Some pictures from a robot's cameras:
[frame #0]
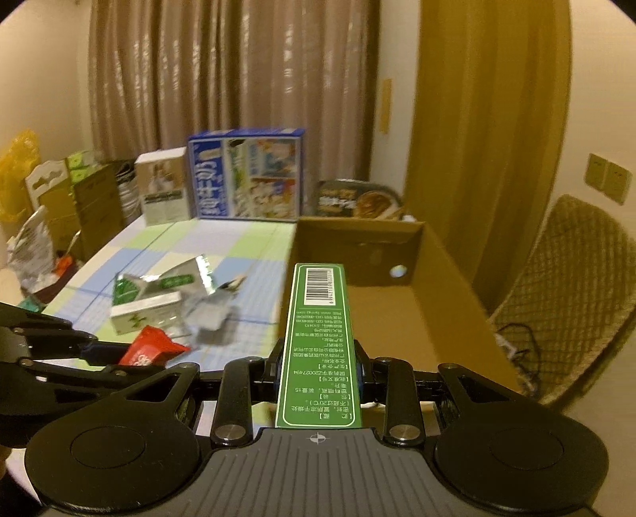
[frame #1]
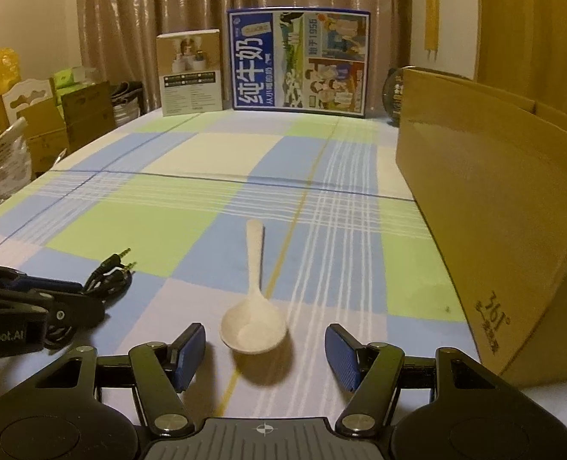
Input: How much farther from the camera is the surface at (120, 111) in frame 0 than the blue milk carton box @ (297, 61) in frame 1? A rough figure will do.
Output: 801 mm
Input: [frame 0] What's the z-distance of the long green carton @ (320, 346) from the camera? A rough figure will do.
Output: 109 mm
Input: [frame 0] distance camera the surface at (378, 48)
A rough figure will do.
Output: 1134 mm
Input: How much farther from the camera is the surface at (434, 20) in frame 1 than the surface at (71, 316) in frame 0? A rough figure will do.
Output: 383 mm
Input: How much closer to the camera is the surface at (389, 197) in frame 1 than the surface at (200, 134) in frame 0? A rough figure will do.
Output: 313 mm
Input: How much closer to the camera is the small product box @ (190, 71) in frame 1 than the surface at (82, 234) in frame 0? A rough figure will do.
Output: 420 mm
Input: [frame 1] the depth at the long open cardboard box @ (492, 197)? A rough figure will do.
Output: 151 mm
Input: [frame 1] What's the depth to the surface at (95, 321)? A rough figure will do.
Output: 164 mm
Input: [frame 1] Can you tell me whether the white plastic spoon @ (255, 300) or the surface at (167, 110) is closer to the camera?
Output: the white plastic spoon @ (255, 300)
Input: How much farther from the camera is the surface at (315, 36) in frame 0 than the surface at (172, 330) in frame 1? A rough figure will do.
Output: 974 mm
